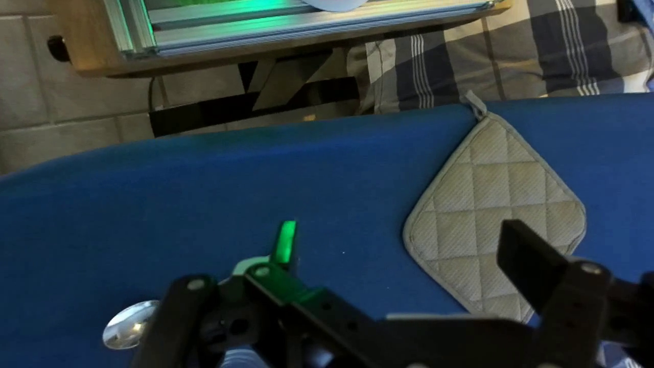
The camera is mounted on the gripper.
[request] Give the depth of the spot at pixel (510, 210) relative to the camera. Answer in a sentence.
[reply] The distance from the camera to the spot at pixel (510, 210) is 18.0 in.
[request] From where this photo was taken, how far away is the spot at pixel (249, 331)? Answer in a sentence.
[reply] The camera sees the spot at pixel (249, 331) at a depth of 4.6 in.
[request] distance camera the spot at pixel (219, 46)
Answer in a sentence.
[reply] In this image, the depth of the spot at pixel (219, 46) is roughly 17.6 in.
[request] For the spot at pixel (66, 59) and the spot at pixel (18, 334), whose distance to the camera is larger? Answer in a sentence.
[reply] Ranking the spot at pixel (66, 59) and the spot at pixel (18, 334) by depth, the farther comes out as the spot at pixel (66, 59).
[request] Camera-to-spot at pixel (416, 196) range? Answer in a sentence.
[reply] From the lens, the spot at pixel (416, 196) is about 16.9 in away.
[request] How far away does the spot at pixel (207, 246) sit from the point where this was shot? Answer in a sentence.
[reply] From where the picture was taken, the spot at pixel (207, 246) is about 13.9 in away.
